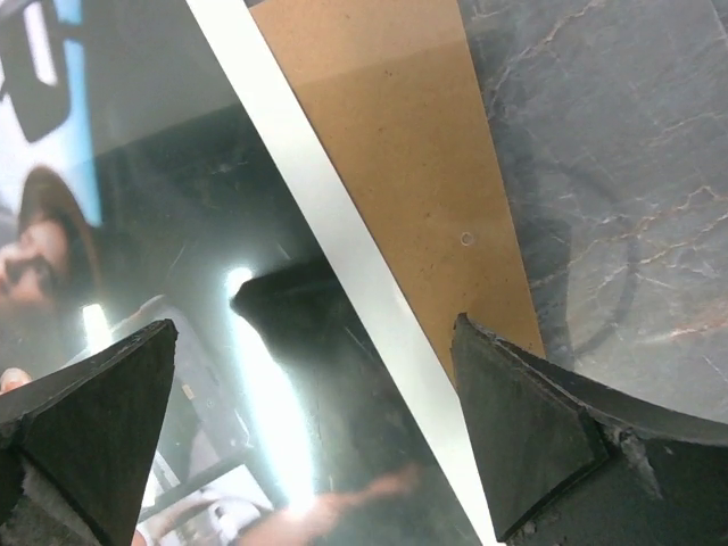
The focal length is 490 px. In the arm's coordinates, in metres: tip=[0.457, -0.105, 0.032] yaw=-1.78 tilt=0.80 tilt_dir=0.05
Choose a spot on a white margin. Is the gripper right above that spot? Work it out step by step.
White margin: at (354, 238)
Going straight down, the gripper lands at: (326, 317)
Offset right in the picture ≈ 0.009 m
Offset up in the picture ≈ 0.026 m
Picture right, in the arm's axes = (cos(yaw), sin(yaw)) = (cos(-1.78), sin(-1.78)) = (-0.208, -0.978)
Picture up, in the arm's axes = (-sin(yaw), cos(yaw)) = (0.978, -0.208)
Move = offset right × picture right + offset up × picture up = 0.009 × (-0.208, -0.978) + 0.026 × (0.978, -0.208) = (0.024, -0.014) m
New position = tip + move = (0.457, -0.105) + (0.024, -0.014) = (0.481, -0.119) m
Length of the move = √(0.024² + (-0.014)²) = 0.028 m
Lined up (within 0.02 m)? 0.028 ≥ 0.02, so no
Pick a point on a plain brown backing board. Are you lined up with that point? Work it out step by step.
Plain brown backing board: at (371, 56)
Going straight down, the gripper lands at: (326, 317)
Offset right in the picture ≈ 0.015 m
Offset up in the picture ≈ 0.083 m
Picture right, in the arm's axes = (cos(yaw), sin(yaw)) = (cos(-1.78), sin(-1.78)) = (-0.208, -0.978)
Picture up, in the arm's axes = (-sin(yaw), cos(yaw)) = (0.978, -0.208)
Move = offset right × picture right + offset up × picture up = 0.015 × (-0.208, -0.978) + 0.083 × (0.978, -0.208) = (0.078, -0.032) m
New position = tip + move = (0.457, -0.105) + (0.078, -0.032) = (0.535, -0.137) m
Length of the move = √(0.078² + (-0.032)²) = 0.084 m
Lined up (within 0.02 m)? 0.084 ≥ 0.02, so no
